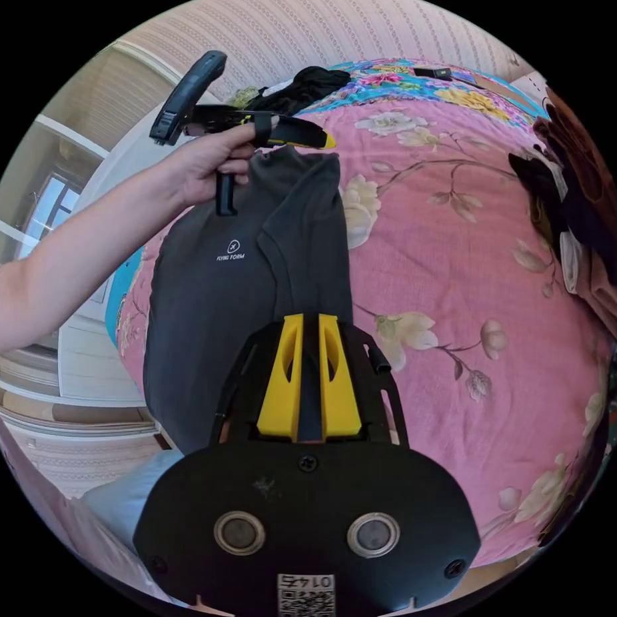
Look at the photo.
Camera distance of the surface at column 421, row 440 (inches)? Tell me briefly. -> Around 5 inches.
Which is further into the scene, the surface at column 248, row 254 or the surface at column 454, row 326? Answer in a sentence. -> The surface at column 248, row 254 is the more distant one.
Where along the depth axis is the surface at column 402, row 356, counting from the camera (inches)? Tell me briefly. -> 6 inches from the camera.
